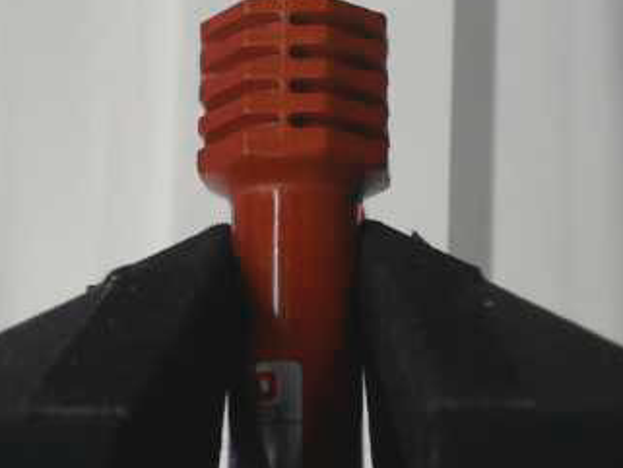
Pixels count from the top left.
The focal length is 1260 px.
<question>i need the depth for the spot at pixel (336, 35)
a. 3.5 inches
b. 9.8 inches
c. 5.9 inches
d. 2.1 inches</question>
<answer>c.</answer>
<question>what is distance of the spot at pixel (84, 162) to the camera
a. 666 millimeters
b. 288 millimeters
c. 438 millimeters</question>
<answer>b.</answer>
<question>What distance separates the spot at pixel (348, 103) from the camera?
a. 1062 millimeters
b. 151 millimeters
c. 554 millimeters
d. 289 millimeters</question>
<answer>b.</answer>
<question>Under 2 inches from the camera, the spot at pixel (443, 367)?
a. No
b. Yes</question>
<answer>a.</answer>
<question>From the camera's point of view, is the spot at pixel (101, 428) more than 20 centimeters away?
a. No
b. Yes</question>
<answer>a.</answer>
